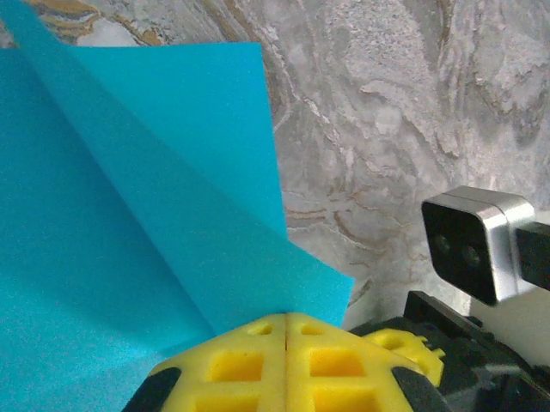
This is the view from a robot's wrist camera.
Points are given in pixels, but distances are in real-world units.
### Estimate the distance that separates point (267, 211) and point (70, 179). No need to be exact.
Around 7 cm.

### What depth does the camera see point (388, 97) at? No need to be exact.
Its depth is about 17 cm.

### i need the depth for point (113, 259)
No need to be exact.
Approximately 9 cm.

